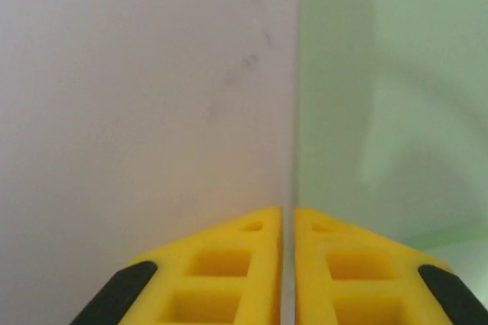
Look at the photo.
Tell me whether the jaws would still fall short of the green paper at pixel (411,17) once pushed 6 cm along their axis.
no

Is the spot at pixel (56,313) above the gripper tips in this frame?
no

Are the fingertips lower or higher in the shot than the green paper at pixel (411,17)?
lower

